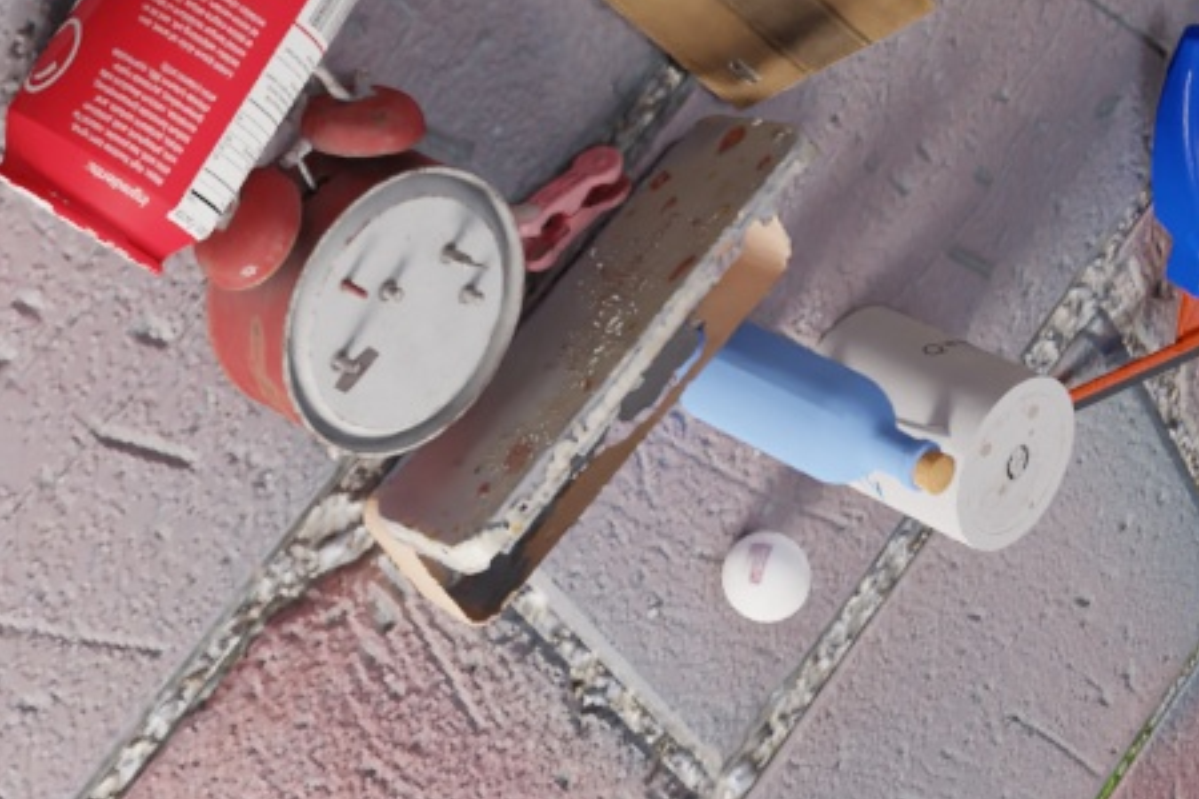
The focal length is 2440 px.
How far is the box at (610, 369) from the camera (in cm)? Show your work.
Opposite edges: (795, 127), (410, 586)
Real span: about 23.5 cm
Span in pixels = sqrt((795 - 410)^2 + (586 - 127)^2) = 599 px
Distance from the camera = focal length * real span / span in pixels = 2440 * 23.5 / 599 = 95.7 cm
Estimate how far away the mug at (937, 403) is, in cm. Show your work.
Opposite edges: (820, 344), (1073, 457)
Real span: about 12.5 cm
Span in pixels = sqrt((1073 - 820)^2 + (457 - 344)^2) = 277 px
Distance from the camera = focal length * real span / span in pixels = 2440 * 12.5 / 277 = 110.1 cm
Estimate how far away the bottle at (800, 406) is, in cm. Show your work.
Opposite edges: (711, 361), (948, 481)
Real span: about 11.2 cm
Span in pixels = sqrt((948 - 711)^2 + (481 - 361)^2) = 266 px
Distance from the camera = focal length * real span / span in pixels = 2440 * 11.2 / 266 = 102.7 cm
